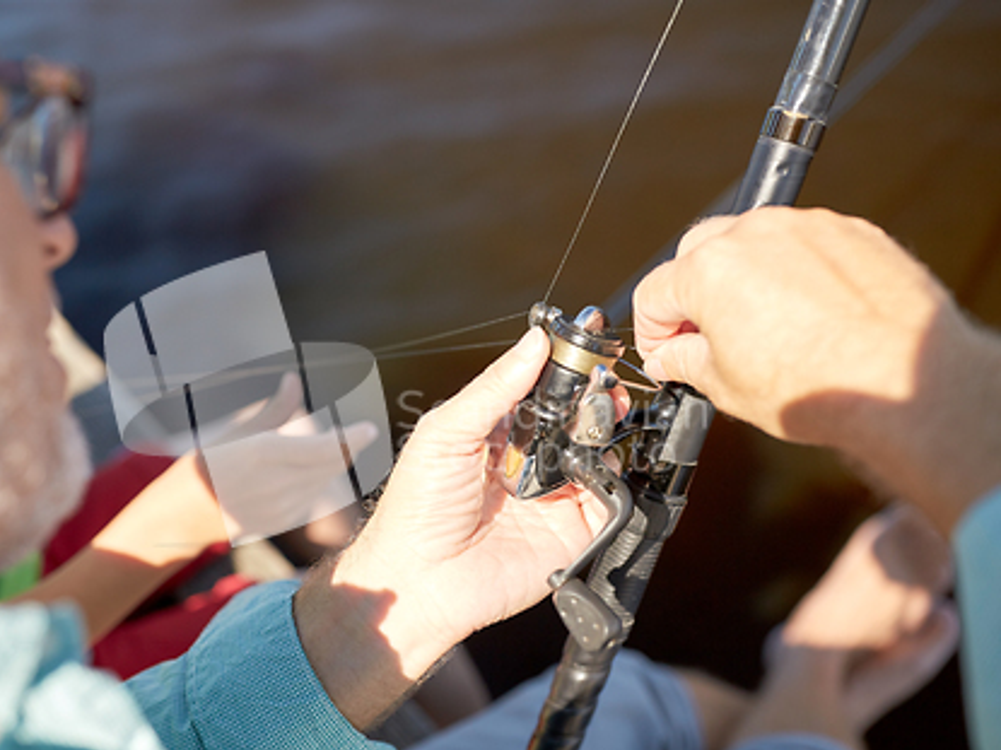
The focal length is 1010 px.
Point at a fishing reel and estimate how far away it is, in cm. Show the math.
Location: (575, 454)
Edges: (558, 309), (589, 649)
Apparent size = sqrt((589 - 558)^2 + (649 - 309)^2) = 341 px
Physical size: about 13.5 cm
Depth = focal length * physical size / apparent size = 1010 * 13.5 / 341 = 40.0 cm
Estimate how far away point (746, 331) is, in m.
0.35
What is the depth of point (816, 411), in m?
0.34
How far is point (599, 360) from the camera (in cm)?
38.6
